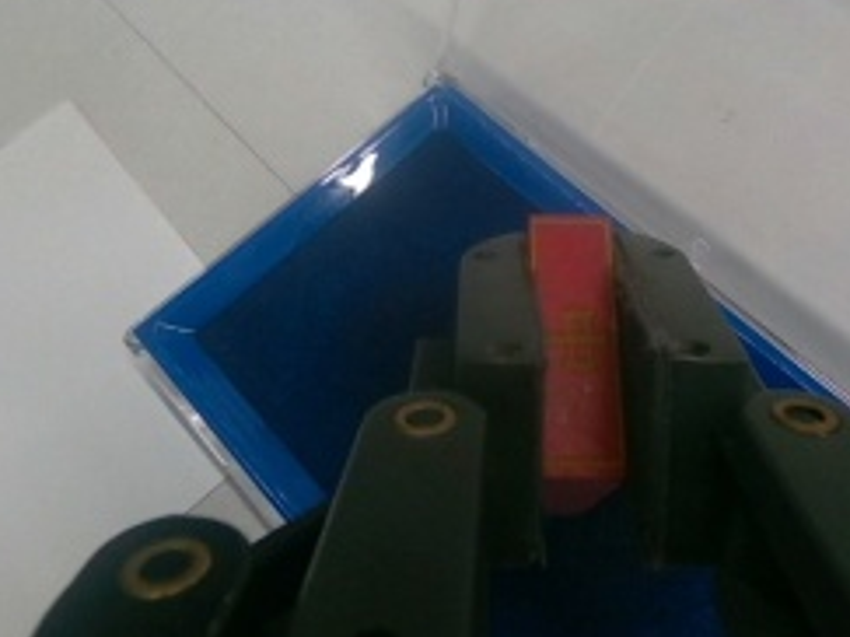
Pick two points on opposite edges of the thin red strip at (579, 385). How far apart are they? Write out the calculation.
Actual size ~ 3.9 cm
Opposite edges: (569, 220), (587, 510)
Size in pixels = sqrt((587 - 569)**2 + (510 - 220)**2) = 291 px
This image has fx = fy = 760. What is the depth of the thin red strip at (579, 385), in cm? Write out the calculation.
Distance = focal length * actual size / size in pixels = 760 * 3.9 / 291 = 10.2 cm
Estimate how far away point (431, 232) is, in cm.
15.3
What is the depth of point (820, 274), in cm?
16.1
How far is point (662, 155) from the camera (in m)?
0.176
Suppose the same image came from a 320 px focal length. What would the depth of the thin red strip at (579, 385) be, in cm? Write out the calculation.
Distance = focal length * actual size / size in pixels = 320 * 3.9 / 291 = 4.3 cm
